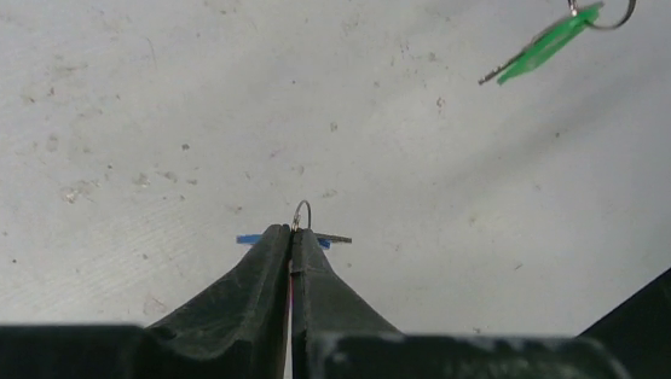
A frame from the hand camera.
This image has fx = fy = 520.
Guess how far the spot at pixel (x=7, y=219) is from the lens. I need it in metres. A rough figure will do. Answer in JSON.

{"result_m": 0.28}

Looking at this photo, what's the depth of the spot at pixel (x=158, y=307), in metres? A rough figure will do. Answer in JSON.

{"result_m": 0.29}

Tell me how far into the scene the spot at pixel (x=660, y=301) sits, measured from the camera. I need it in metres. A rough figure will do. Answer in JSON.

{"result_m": 0.36}

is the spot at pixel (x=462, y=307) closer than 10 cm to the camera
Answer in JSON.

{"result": false}

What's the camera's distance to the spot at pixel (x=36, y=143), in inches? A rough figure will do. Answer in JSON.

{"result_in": 12}

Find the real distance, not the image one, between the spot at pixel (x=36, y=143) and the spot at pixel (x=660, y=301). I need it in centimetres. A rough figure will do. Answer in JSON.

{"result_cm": 41}

